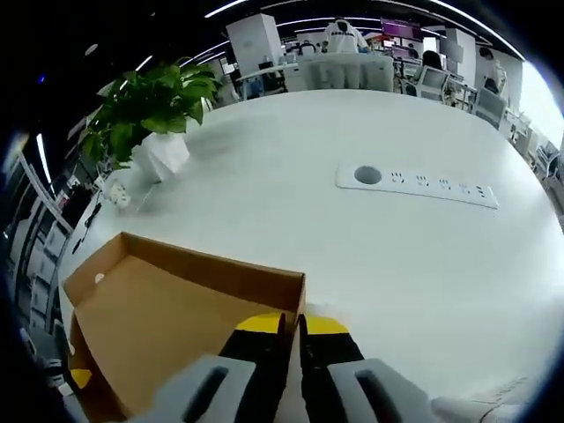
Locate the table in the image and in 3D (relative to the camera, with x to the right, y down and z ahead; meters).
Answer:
(352, 247), at (0.065, 0.020, 0.187)

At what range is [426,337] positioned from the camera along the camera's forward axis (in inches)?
4.47

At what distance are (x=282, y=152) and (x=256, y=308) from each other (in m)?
0.272

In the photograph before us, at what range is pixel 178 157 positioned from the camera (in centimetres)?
38.4

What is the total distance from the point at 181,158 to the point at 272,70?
3.059 meters

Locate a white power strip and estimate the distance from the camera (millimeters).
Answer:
(414, 183), 220 millimeters

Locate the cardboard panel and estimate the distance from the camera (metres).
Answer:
(167,317), 0.147 metres

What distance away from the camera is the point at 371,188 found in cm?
23.0

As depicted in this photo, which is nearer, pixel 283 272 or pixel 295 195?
pixel 283 272

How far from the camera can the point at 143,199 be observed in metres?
0.366

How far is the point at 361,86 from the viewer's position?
5.776ft

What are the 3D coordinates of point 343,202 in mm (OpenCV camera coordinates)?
(66, -32, 225)

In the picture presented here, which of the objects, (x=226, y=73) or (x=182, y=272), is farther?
(x=226, y=73)

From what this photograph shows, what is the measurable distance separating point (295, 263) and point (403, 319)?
0.122 m

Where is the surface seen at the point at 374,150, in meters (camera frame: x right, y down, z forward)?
(0.146, -0.135, 0.280)

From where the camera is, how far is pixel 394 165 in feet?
0.819

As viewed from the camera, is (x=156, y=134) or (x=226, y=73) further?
(x=226, y=73)

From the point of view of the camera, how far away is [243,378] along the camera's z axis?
48 mm

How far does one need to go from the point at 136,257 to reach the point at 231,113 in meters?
0.648

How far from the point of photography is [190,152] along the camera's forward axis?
453 millimetres
